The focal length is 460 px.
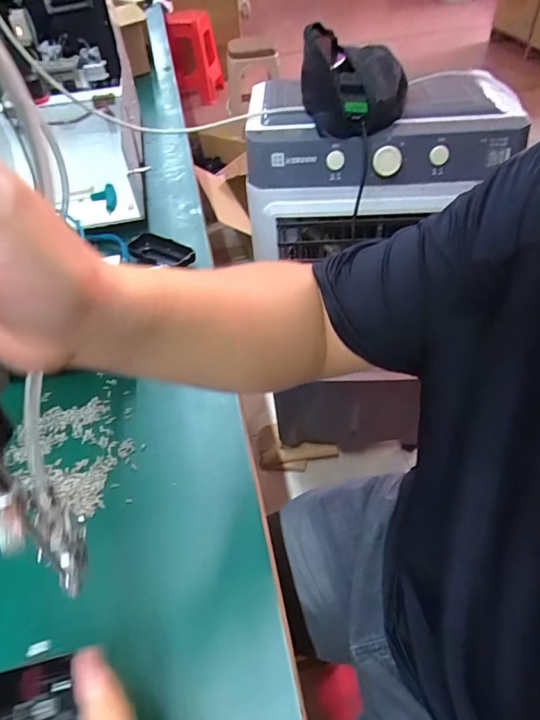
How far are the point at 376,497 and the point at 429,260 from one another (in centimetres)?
34.0

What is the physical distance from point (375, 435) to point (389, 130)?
739 mm

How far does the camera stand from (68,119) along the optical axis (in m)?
0.79

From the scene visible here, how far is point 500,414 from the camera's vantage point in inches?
11.87

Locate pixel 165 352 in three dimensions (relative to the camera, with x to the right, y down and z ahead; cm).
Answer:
(-5.7, -0.4, 25.1)

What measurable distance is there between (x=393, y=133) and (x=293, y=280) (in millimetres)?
426

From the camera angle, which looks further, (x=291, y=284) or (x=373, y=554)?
(x=373, y=554)

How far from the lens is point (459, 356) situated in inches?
12.25

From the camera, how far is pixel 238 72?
2.31 m

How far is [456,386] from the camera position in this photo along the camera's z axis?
0.32 metres

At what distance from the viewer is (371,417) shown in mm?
1133

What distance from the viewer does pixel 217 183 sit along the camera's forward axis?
179.5 centimetres

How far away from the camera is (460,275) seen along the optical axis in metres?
0.30

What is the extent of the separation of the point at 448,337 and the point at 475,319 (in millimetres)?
24

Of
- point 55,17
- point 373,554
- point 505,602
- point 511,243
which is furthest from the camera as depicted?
point 55,17

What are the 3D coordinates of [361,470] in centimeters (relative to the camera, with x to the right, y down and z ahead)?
(24.6, 29.9, 123.5)

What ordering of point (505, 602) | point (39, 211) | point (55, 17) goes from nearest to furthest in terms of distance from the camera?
point (39, 211) → point (505, 602) → point (55, 17)

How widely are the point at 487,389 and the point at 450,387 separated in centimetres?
2.8

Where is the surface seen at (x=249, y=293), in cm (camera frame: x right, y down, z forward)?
(-1.5, -4.7, 32.0)

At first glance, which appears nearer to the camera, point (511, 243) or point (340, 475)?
point (511, 243)

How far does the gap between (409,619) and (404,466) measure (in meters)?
0.80

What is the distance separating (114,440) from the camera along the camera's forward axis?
0.50m

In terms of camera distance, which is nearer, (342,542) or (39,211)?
(39,211)
